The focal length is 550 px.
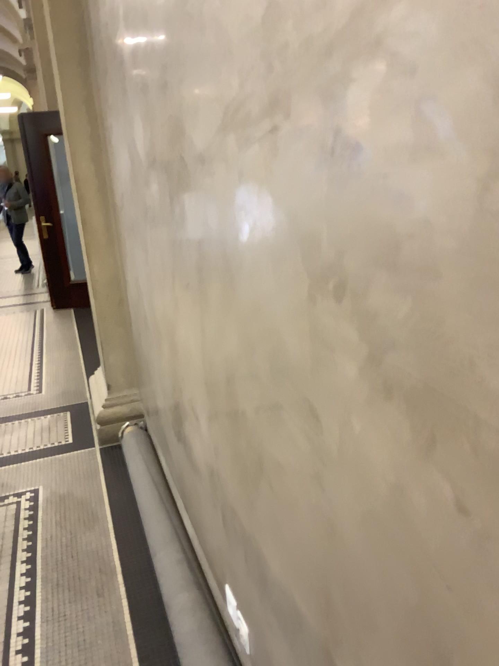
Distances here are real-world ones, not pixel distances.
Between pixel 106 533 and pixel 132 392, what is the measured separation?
941mm

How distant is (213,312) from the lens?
4.15ft

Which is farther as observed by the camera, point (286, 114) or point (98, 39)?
point (98, 39)

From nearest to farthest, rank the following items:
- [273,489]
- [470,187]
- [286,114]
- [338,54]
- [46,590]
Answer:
[470,187]
[338,54]
[286,114]
[273,489]
[46,590]

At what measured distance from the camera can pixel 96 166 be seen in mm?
3098

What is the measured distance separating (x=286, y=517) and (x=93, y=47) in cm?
244

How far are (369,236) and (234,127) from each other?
46cm

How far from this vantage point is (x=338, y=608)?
0.81m

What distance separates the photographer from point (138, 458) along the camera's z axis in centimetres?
272

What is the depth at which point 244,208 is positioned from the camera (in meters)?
0.94

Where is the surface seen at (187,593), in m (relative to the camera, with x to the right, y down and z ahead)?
(-0.22, 0.89, 1.85)

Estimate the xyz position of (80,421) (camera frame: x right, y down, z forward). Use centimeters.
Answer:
(-110, 59, 354)

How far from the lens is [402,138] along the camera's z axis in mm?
490

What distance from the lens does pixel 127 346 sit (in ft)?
10.0

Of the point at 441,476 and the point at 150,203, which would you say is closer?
the point at 441,476

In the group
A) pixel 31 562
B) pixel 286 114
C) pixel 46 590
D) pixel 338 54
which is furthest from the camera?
pixel 31 562

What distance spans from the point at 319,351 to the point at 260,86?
392mm

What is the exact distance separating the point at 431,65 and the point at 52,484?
282cm

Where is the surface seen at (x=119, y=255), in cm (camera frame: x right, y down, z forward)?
(-66, -39, 276)

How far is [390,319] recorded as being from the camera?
0.56 metres

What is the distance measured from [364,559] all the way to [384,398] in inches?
9.6

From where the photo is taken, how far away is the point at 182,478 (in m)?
2.05

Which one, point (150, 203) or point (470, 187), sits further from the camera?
point (150, 203)
